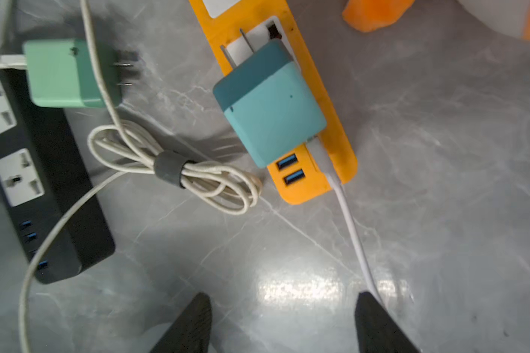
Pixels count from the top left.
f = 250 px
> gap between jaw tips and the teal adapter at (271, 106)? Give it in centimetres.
7.9
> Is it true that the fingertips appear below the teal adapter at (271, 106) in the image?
Yes.
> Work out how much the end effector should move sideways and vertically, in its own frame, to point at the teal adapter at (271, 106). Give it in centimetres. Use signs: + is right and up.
(-0.3, 5.7)
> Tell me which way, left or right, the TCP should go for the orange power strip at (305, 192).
right
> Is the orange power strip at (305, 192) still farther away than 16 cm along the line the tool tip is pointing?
No.
